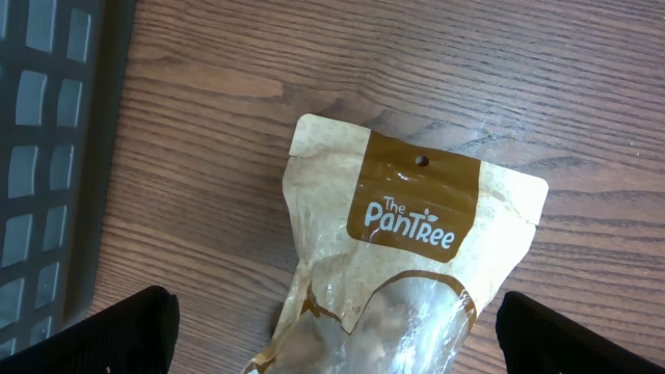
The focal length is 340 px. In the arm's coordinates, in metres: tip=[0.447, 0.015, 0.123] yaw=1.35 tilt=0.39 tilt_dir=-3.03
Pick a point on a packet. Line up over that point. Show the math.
Packet: at (417, 216)
Where the gripper would land: (354, 235)
Error right in the picture ≈ 0.033 m
Error up in the picture ≈ 0.011 m
Picture right, in the arm's axes = (cos(yaw), sin(yaw)) = (cos(1.35), sin(1.35)) = (0.219, 0.976)
Picture up, in the arm's axes = (-sin(yaw), cos(yaw)) = (-0.976, 0.219)
Move = error right × picture right + error up × picture up = 0.033 × (0.219, 0.976) + 0.011 × (-0.976, 0.219) = (-0.004, 0.035) m
New position = tip + move = (0.447, 0.015) + (-0.004, 0.035) = (0.443, 0.050) m
Length of the move = √((-0.004)² + 0.035²) = 0.035 m
Lined up already (within 0.02 m)? 0.035 ≥ 0.02, so no
